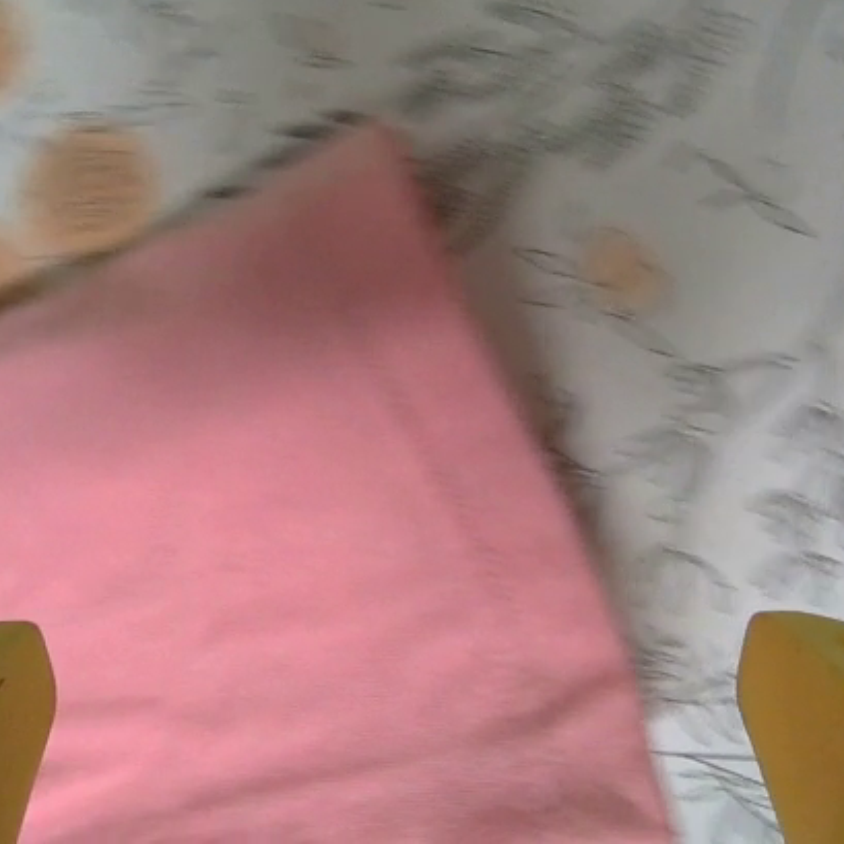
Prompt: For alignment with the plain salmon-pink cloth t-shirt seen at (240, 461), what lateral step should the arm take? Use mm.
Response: left: 30

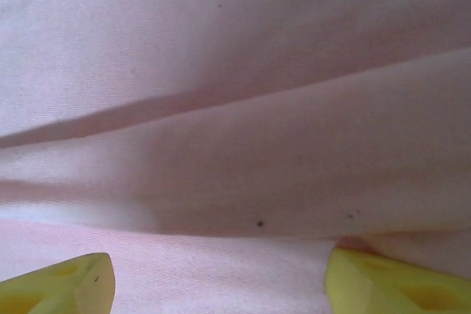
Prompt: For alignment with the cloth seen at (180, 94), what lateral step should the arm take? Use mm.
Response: left: 13

